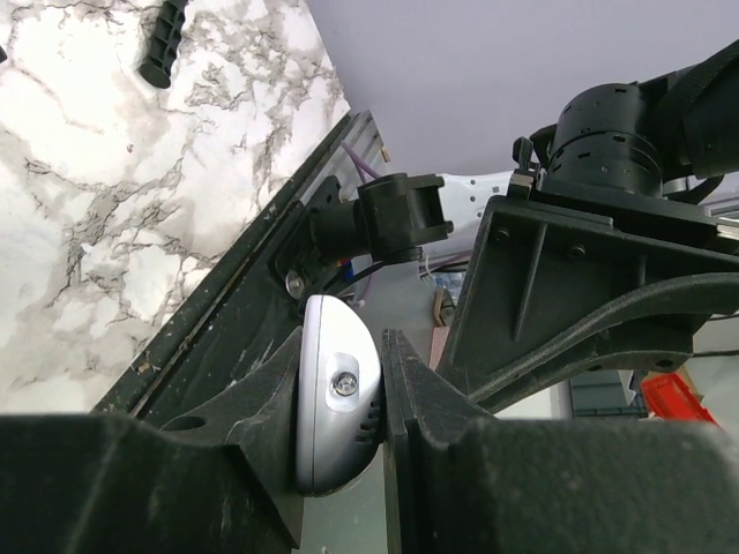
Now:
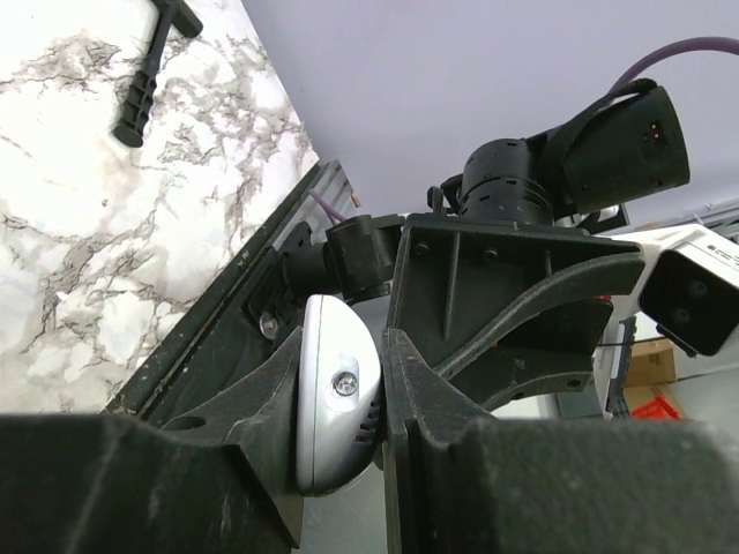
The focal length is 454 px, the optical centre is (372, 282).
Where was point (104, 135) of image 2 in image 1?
[129, 73]
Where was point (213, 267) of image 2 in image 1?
[240, 221]
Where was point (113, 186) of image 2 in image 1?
[139, 130]
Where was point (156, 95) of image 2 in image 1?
[184, 30]
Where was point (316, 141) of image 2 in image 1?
[349, 88]
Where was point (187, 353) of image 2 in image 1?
[212, 310]
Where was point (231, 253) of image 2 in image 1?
[258, 206]
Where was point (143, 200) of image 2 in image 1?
[170, 146]
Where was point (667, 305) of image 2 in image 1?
moved
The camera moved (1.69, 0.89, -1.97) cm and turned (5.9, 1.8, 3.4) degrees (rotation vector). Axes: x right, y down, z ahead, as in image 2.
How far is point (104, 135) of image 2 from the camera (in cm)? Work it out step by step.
In image 1: (129, 73)
Lens distortion: small
With the camera's turn undone = (129, 73) rotated by (-5.9, -1.8, -3.4) degrees = (110, 139)
Disparity in x = 110 - 104 = 6 px, too small to triangulate
Depth by eye: about 35.3 cm
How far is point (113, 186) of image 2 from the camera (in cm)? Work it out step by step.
In image 1: (139, 130)
Lens distortion: small
With the camera's turn undone = (139, 130) rotated by (-5.9, -1.8, -3.4) degrees = (120, 192)
Disparity in x = 120 - 113 = 7 px, too small to triangulate
Depth by eye: about 34.9 cm
